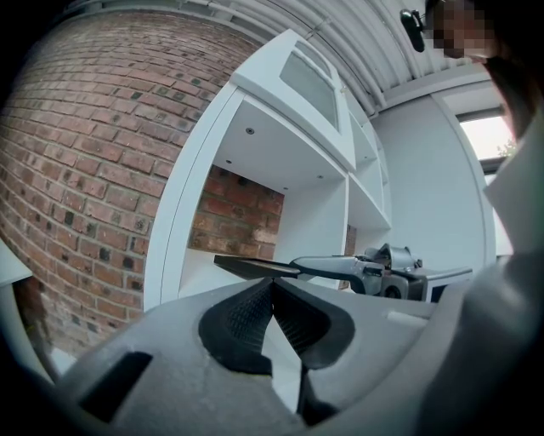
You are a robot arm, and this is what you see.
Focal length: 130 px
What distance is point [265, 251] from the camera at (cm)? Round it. approximately 49 centimetres
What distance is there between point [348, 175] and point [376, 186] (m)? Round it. approximately 0.43 metres
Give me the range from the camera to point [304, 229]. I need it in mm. approximately 333 millimetres
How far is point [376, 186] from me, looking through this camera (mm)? approximately 530 millimetres
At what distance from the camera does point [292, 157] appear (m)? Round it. approximately 0.24 metres
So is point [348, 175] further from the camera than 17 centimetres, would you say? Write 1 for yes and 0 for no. 1
